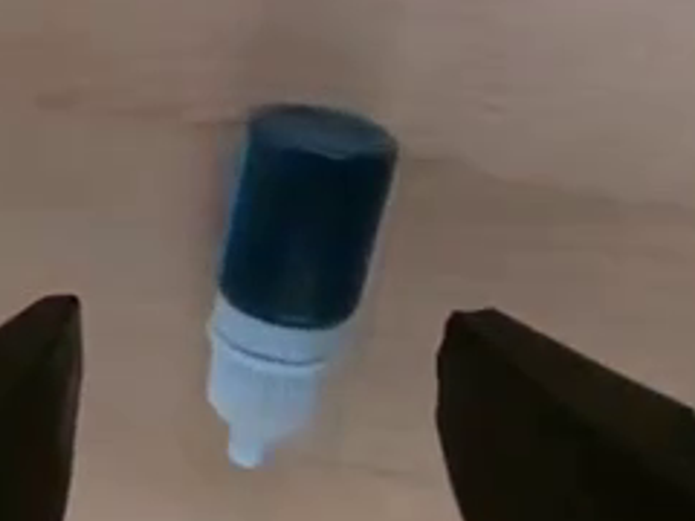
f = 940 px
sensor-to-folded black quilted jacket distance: No folded black quilted jacket in view
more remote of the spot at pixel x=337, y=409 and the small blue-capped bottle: The spot at pixel x=337, y=409
